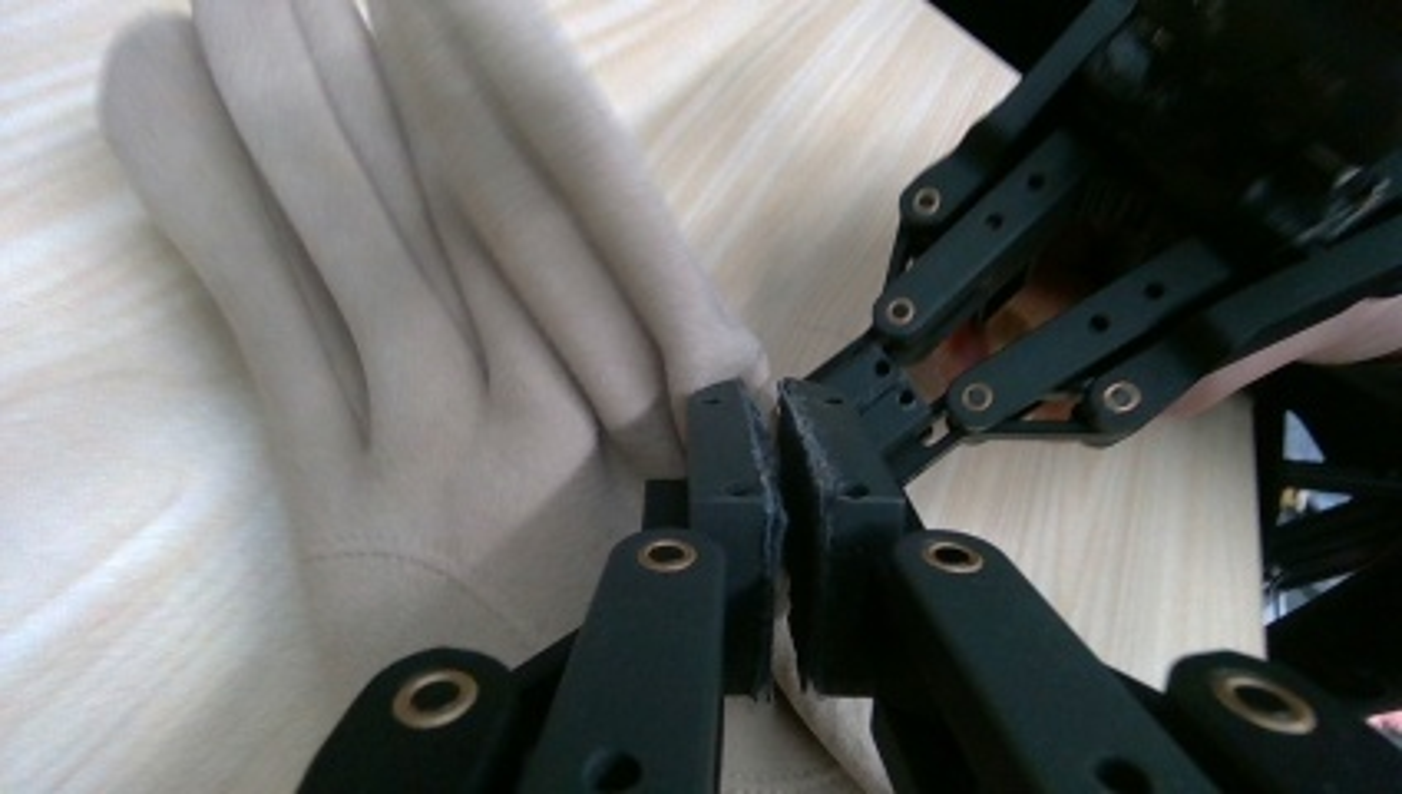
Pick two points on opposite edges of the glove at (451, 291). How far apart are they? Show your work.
Actual size ≈ 6.5 cm
Edges: (254, 372), (664, 205)
Apparent size = √((664 − 254)² + (372 − 205)²) = 443 px
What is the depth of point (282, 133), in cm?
11.6
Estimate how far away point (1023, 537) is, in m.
0.184
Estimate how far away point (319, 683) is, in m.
0.102
